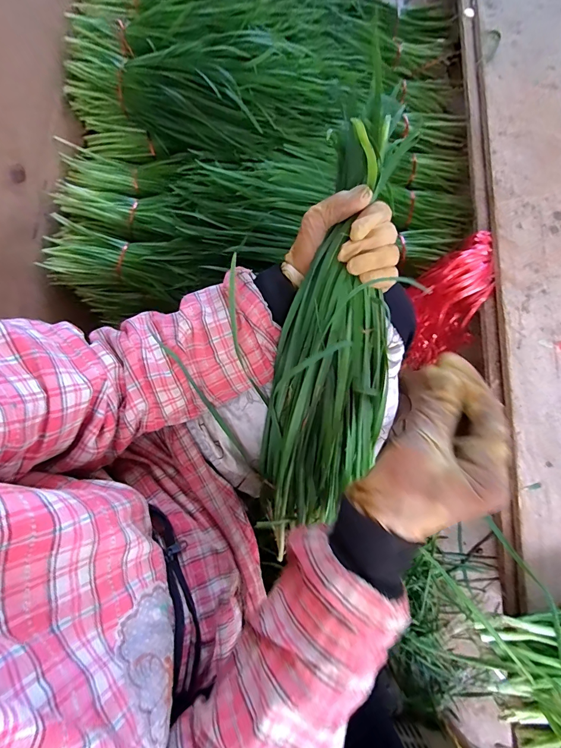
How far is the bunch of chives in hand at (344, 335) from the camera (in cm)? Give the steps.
Edges: (350, 121), (282, 557)
Actual size ≈ 39.4 cm
Apparent size = √((350 − 282)² + (557 − 121)²) = 441 px
Focal length ≈ 350 px
Depth = focal length × actual size ÷ apparent size = 350 × 39.4 ÷ 441 = 31.3 cm
